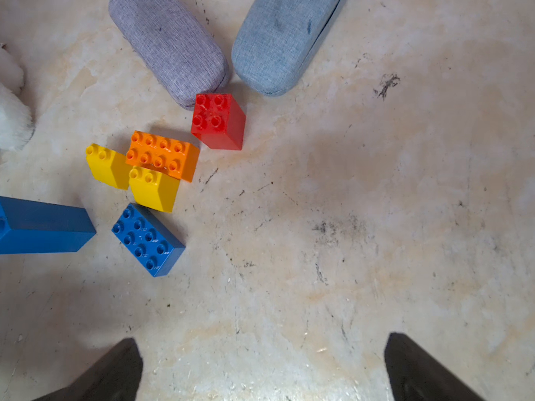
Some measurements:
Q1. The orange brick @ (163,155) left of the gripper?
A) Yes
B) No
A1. A

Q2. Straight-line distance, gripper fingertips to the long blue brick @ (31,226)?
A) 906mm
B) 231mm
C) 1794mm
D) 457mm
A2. B

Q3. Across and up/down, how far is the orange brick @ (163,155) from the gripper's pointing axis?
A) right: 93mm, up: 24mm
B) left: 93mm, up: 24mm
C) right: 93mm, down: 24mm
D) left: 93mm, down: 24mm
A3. B

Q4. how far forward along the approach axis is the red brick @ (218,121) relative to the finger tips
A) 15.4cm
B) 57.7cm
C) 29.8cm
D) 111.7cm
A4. A

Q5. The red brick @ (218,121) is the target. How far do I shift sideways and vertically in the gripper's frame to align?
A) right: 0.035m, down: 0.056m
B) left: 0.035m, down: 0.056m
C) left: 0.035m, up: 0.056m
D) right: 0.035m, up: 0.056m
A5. C

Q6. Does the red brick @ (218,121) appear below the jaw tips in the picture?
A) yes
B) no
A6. B

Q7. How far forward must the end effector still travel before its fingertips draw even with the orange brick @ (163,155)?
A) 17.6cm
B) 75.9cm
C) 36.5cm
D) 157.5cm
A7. A

